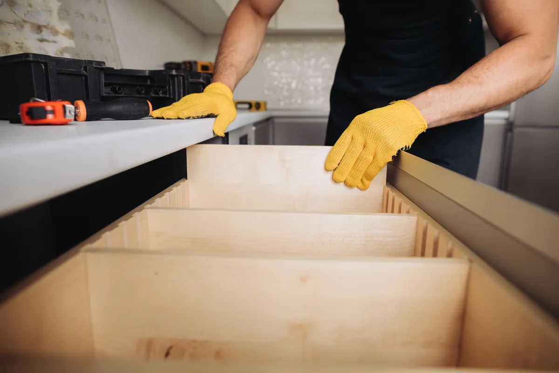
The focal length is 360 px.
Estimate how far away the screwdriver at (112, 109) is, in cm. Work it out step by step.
Edges: (74, 110), (152, 108)
Actual size parallel to the image plane ≈ 15.1 cm
Apparent size = √((152 - 74)² + (110 - 108)²) = 78 px
Depth = focal length · actual size / apparent size = 360 · 15.1 / 78 = 69.7 cm
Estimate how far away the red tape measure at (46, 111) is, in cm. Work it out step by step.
Edges: (19, 112), (75, 112)
Actual size parallel to the image plane ≈ 7.6 cm
Apparent size = 75 - 19 = 56 px
Depth = focal length · actual size / apparent size = 360 · 7.6 / 56 = 48.9 cm
